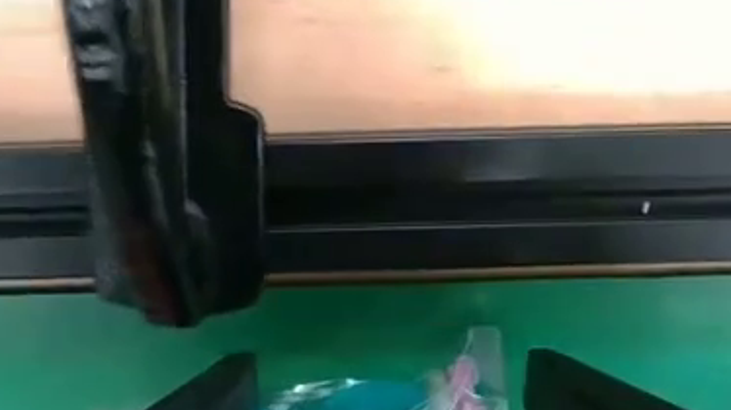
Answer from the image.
Prompt: I need to line up with the black bracket. How far sideways (cm)?
Response: The side offset from the fingertips to the black bracket works out to 3.3 centimetres left.

